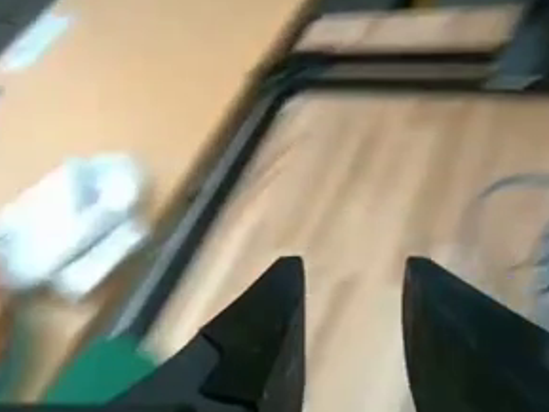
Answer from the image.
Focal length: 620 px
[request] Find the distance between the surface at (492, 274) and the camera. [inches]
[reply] 23 in
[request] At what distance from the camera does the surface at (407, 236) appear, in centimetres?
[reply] 66 cm
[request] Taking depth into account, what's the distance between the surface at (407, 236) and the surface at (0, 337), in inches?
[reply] 18 in
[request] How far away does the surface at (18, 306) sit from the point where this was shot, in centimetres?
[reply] 80 cm
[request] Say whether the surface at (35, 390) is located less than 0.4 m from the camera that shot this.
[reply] No
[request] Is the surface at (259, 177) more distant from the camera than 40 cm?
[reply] Yes
